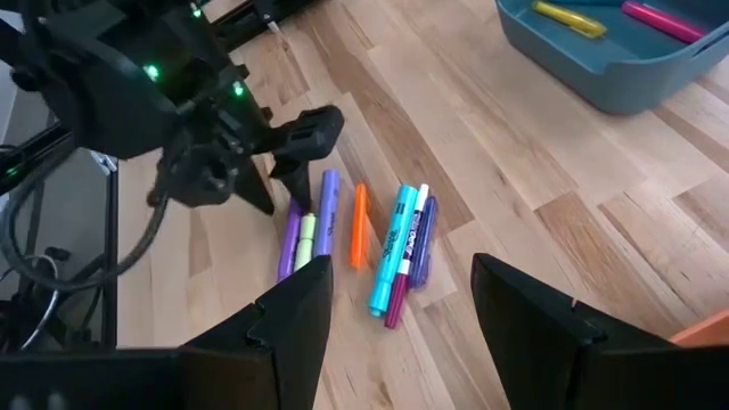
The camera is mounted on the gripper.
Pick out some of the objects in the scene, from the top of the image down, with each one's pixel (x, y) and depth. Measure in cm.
- blue plastic bin: [636, 66]; 26.2 cm
- orange marker: [359, 240]; 35.3 cm
- purple marker: [419, 273]; 31.8 cm
- white and magenta marker: [400, 288]; 31.6 cm

